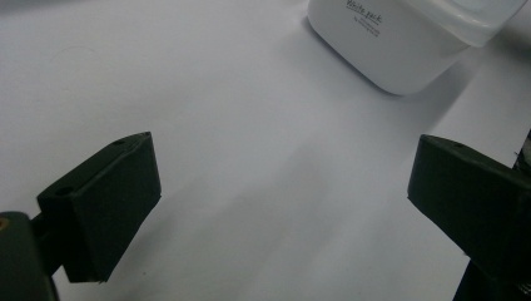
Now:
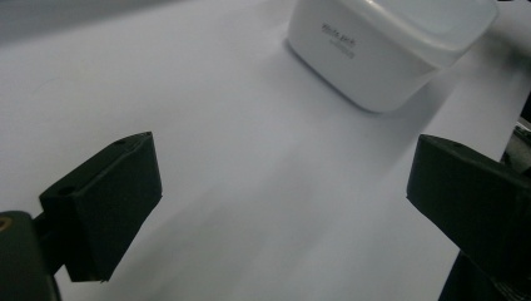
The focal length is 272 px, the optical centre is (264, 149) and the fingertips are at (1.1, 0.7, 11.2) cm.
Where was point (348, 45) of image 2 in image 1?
[374, 22]
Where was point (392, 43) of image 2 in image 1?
[423, 19]
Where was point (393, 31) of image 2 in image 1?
[426, 6]
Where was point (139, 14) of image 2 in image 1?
out of view
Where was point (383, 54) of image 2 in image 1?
[412, 32]
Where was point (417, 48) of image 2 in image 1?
[450, 24]
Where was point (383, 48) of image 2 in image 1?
[412, 25]
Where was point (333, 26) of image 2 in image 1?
[359, 2]
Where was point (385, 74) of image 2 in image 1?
[411, 53]
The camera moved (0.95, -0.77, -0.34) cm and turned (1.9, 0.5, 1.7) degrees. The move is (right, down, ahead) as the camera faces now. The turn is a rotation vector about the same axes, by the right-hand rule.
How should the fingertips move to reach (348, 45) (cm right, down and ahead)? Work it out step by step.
Match in image 1: (374, 22)
Lens distortion: small
Corrected for the turn = (374, 22) rotated by (-1.9, -0.5, -1.7) degrees = (366, 30)
Shift in x = 366 − 348 = 18 px
Pixels from centre = 366 − 264 = 102 px
Depth = (focal length × move right − pixels from centre × move ahead) ÷ shift = (272 × 0.95 − 102 × (-0.34)) ÷ 18 = (258.4 − (-34.68)) ÷ 18 = 293.08 ÷ 18 = 16.3 cm
Right of the camera = (x − centre x) × depth ÷ focal length = (348 − 264) × 16.3 ÷ 272 = 5.0 cm
Down from the camera = (y − centre y) × depth ÷ focal length = (45 − 149) × 16.3 ÷ 272 = -6.2 cm
From the fingertips = (right, down, depth) − fingertips = (5.0, -6.2, 16.3) − (1.1, 0.7, 11.2) = (3.9, -6.9, 5.1) cm
Would closing now pinch that exact spot? no
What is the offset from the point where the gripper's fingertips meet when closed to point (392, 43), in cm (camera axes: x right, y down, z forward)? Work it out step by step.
Match in image 1: (423, 19)
Lens distortion: small
Corrected for the turn = (423, 19) rotated by (-1.9, -0.5, -1.7) degrees = (414, 26)
Shift in x = 414 − 392 = 22 px
Pixels from centre = 414 − 264 = 150 px
Depth = (focal length × move right − pixels from centre × move ahead) ÷ shift = (272 × 0.95 − 150 × (-0.34)) ÷ 22 = (258.4 − (-51)) ÷ 22 = 309.4 ÷ 22 = 14.1 cm
Right of the camera = (x − centre x) × depth ÷ focal length = (392 − 264) × 14.1 ÷ 272 = 6.6 cm
Down from the camera = (y − centre y) × depth ÷ focal length = (43 − 149) × 14.1 ÷ 272 = -5.5 cm
From the fingertips = (right, down, depth) − fingertips = (6.6, -5.5, 14.1) − (1.1, 0.7, 11.2) = (5.5, -6.2, 2.9) cm
Would closing now pinch that exact spot? no
